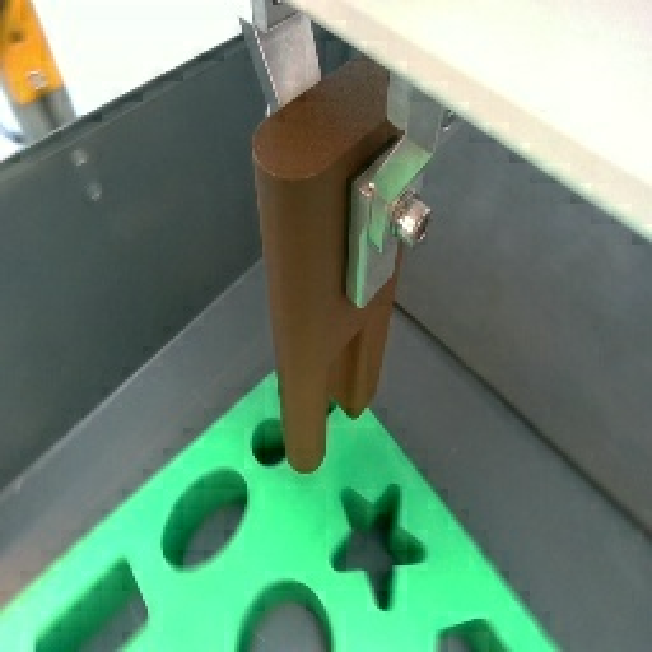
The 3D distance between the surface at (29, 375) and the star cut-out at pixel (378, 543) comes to ten inches.
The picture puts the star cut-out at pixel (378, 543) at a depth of eleven inches.
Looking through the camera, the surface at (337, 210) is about five inches away.
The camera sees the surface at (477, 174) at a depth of thirteen inches.
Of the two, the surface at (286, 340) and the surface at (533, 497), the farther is the surface at (533, 497).
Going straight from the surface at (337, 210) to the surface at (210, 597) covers seven inches.
